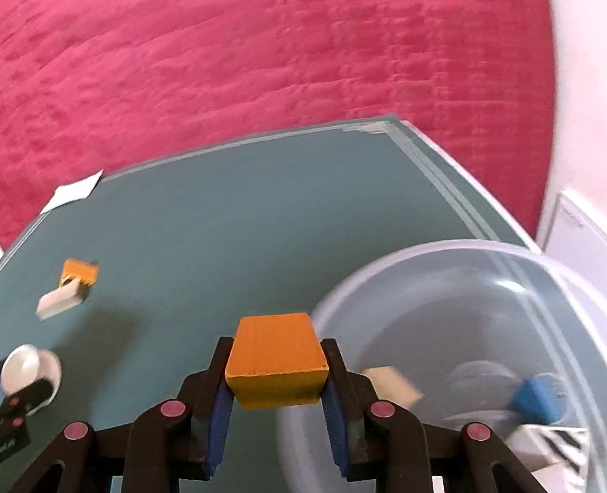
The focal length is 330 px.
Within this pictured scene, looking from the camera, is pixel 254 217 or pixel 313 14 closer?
pixel 254 217

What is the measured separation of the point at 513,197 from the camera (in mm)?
755

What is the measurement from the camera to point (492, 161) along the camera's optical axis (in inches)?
27.35

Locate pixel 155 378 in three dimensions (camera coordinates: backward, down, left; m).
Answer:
(-0.203, 0.095, 0.106)

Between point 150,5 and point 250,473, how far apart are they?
73.9 centimetres

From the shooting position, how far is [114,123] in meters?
0.592

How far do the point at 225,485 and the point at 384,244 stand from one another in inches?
9.12

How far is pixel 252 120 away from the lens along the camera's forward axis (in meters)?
0.629

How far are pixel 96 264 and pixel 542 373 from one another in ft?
1.478

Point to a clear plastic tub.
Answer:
(602, 306)

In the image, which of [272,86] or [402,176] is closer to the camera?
[402,176]

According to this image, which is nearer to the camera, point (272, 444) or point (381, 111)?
point (272, 444)

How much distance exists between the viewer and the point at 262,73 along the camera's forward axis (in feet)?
1.905

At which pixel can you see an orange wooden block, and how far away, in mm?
(277,361), 94 mm

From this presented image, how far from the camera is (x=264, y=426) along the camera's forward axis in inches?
6.65

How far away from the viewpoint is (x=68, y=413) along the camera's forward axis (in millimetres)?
176

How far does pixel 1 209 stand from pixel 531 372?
118.1cm

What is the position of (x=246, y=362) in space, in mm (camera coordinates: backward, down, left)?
(-94, 35, 17)

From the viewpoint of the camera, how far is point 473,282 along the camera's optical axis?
221 millimetres
